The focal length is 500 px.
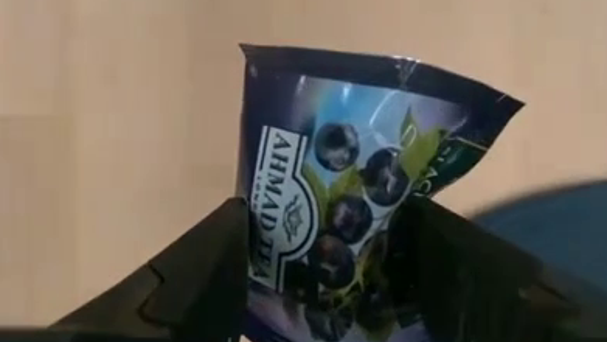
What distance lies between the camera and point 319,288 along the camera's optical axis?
9.9cm

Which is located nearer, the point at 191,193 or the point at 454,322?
the point at 454,322

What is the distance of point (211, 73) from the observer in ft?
0.694

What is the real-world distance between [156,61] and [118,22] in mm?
23

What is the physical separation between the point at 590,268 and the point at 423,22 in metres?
0.128

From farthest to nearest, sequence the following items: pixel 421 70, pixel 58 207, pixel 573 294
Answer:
pixel 58 207 → pixel 421 70 → pixel 573 294

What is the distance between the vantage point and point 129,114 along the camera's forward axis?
0.209 metres

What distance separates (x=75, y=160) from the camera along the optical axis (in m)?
0.207

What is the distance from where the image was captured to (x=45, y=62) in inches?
8.10

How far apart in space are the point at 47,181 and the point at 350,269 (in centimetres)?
15.9

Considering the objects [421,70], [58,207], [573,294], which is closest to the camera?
[573,294]

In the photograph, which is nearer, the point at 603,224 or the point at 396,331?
the point at 396,331

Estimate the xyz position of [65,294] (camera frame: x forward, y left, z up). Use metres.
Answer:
(0.206, 0.099, -0.051)

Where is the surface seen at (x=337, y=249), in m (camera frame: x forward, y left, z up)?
(0.097, -0.006, -0.015)

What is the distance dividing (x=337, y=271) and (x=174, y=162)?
5.11 inches

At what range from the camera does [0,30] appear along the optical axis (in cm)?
20.4

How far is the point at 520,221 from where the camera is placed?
0.222 metres

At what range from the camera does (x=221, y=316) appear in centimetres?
7.9

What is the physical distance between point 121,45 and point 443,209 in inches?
6.37

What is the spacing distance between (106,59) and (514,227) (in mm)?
188

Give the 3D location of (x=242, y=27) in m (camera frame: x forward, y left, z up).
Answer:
(0.213, 0.026, 0.062)

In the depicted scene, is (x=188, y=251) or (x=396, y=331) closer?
(x=188, y=251)

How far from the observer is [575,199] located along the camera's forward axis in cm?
22.4
